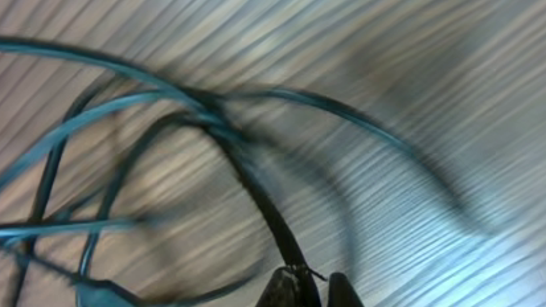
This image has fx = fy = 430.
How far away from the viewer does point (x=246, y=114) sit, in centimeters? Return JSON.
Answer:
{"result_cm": 20.9}
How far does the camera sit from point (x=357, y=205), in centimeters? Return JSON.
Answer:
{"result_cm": 21.4}
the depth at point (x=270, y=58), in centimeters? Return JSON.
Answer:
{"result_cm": 19.6}
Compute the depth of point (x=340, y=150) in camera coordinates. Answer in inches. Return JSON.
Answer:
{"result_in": 8.1}
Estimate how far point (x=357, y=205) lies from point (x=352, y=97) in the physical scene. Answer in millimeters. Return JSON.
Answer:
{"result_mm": 56}
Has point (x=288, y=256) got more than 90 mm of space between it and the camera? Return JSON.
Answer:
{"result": true}
